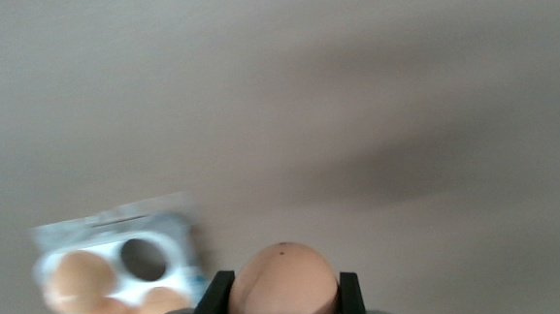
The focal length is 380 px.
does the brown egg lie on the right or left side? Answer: left
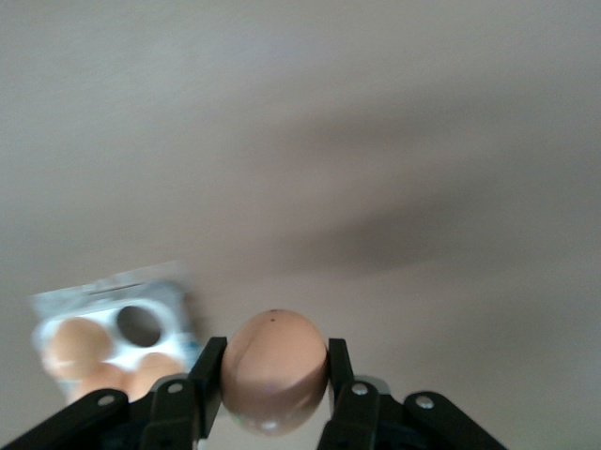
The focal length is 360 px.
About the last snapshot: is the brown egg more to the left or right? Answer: left
